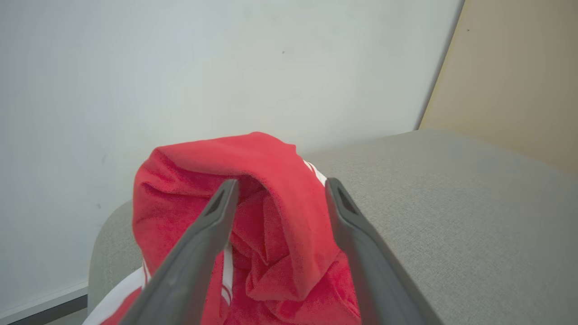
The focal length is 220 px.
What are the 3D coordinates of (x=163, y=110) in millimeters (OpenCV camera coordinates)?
(-239, -96, 422)

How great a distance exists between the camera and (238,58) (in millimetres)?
454

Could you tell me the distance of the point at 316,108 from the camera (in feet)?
2.067

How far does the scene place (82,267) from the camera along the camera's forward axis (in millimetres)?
469

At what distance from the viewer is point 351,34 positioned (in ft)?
1.864

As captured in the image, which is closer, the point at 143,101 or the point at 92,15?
the point at 92,15

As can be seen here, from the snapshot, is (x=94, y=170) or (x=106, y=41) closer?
(x=106, y=41)

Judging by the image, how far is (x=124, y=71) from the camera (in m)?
0.358

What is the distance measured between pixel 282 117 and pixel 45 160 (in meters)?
0.463

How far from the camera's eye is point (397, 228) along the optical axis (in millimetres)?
258

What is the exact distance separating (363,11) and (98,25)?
556 mm

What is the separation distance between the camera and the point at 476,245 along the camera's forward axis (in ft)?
0.807

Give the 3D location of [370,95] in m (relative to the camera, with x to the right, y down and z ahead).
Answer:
(0.266, -0.210, 0.715)

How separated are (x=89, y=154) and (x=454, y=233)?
571 millimetres

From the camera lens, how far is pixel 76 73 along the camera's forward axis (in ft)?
1.060

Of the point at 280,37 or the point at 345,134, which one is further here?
the point at 345,134

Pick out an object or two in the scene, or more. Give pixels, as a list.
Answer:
- clothing [271, 252]

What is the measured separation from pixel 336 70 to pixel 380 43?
0.545ft
